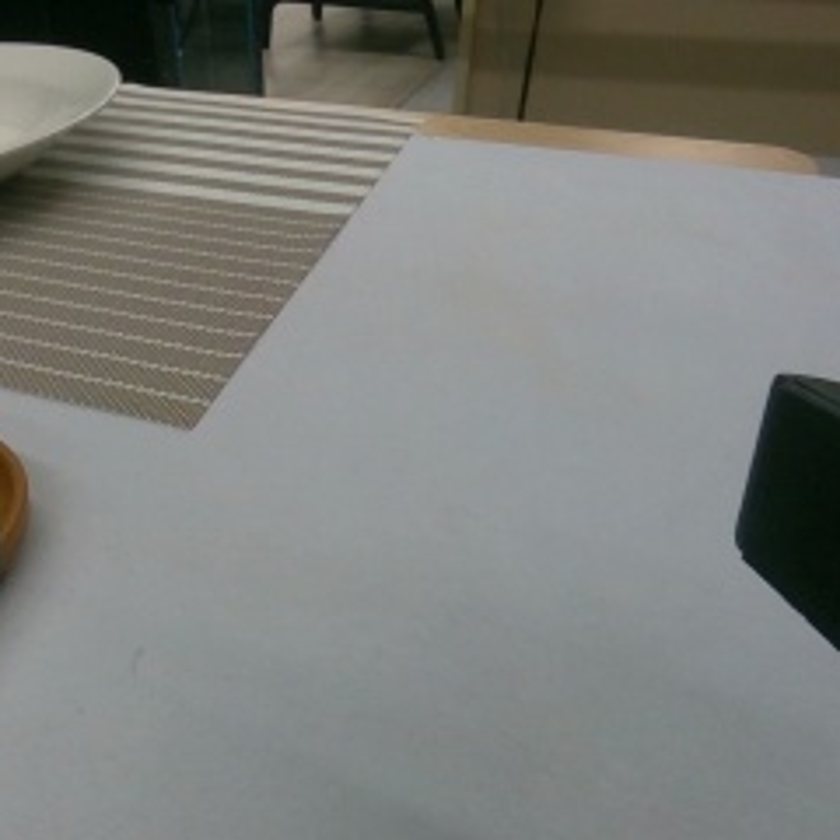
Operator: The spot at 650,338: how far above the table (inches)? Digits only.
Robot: 0.0
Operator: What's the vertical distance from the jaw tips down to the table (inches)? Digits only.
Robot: 2.6
